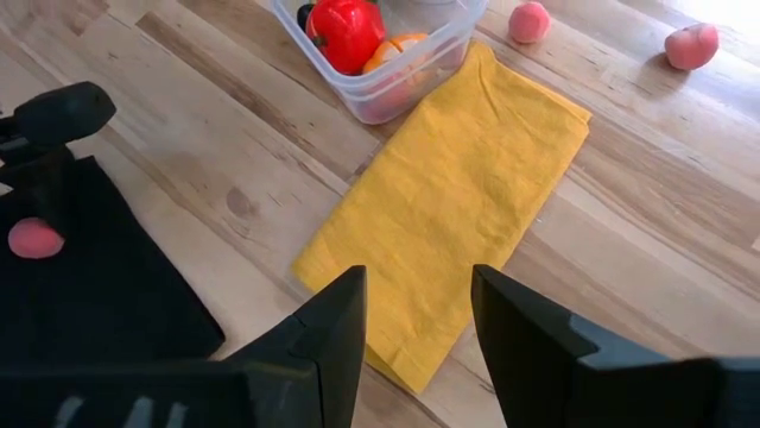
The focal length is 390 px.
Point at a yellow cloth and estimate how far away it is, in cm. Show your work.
Location: (457, 196)
Endpoints: (370, 164), (508, 258)
Apparent span = sqrt((508 - 370)^2 + (258 - 164)^2) = 167 px
True span ≈ 12.1 cm
Depth = focal length * true span / apparent span = 390 * 12.1 / 167 = 28.3 cm
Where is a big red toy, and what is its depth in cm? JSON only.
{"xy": [347, 30], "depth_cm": 28.6}
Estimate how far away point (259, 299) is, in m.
0.286
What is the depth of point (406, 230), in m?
0.275
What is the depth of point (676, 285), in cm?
26.2
